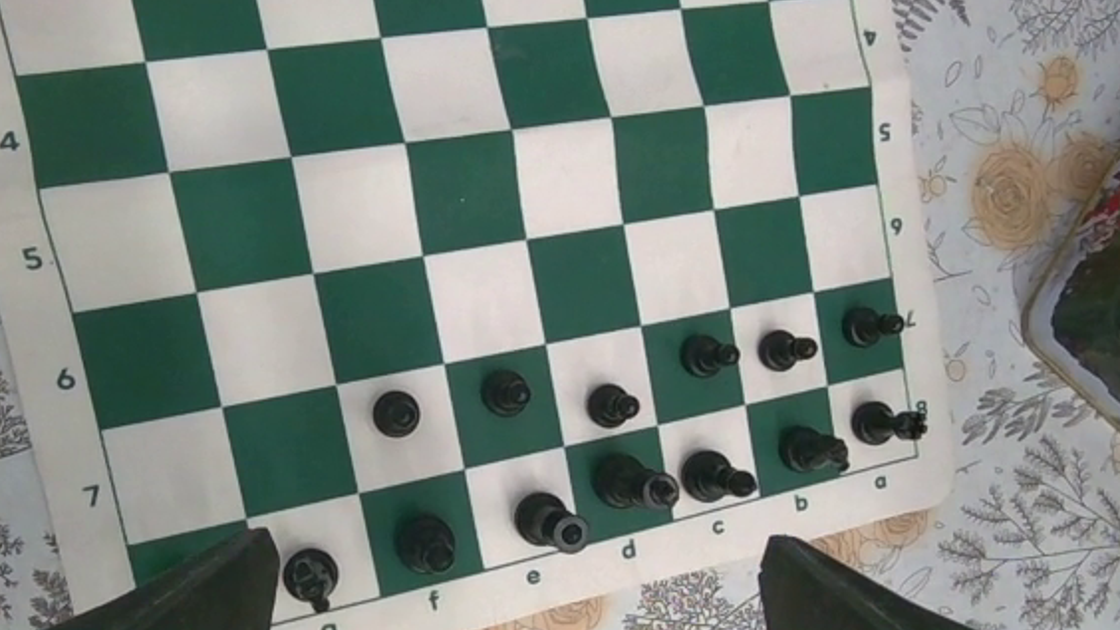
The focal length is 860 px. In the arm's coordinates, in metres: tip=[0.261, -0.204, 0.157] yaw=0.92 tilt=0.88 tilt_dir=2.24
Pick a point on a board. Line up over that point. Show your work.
Board: pixel (358, 175)
Spot straight below the gripper: (401, 483)
Offset right in the picture ≈ -0.016 m
Offset up in the picture ≈ 0.101 m
Picture right, in the arm's axes = (cos(yaw), sin(yaw)) = (cos(0.92), sin(0.92)) = (0.606, 0.796)
Picture up, in the arm's axes = (-sin(yaw), cos(yaw)) = (-0.796, 0.606)
Move = offset right · picture right + offset up · picture up = -0.016 · (0.606, 0.796) + 0.101 · (-0.796, 0.606) = (-0.090, 0.048) m
New position = tip + move = (0.261, -0.204) + (-0.090, 0.048) = (0.171, -0.156) m
Distance to move = √((-0.090)² + 0.048²) = 0.102 m
Lined up before moving (within 0.02 m)? 0.102 ≥ 0.02, so no
